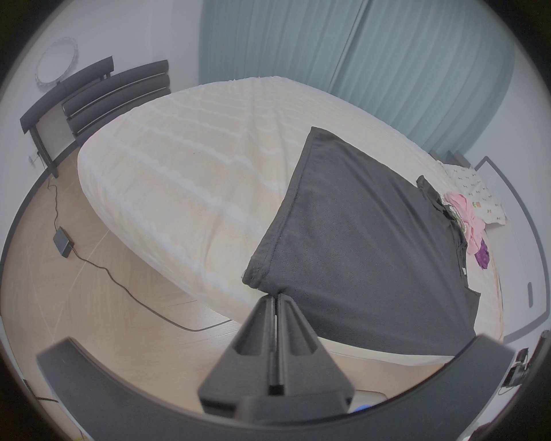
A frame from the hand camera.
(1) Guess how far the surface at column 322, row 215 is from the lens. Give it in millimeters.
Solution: 182 millimeters.
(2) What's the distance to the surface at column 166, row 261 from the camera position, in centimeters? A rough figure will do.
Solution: 16 centimeters.
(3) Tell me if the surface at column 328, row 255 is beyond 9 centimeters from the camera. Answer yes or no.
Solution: Yes.
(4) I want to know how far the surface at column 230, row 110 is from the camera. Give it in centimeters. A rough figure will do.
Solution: 35 centimeters.
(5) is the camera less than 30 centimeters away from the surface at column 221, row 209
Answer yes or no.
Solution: Yes.
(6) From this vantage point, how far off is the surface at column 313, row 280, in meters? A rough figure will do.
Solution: 0.13 meters.
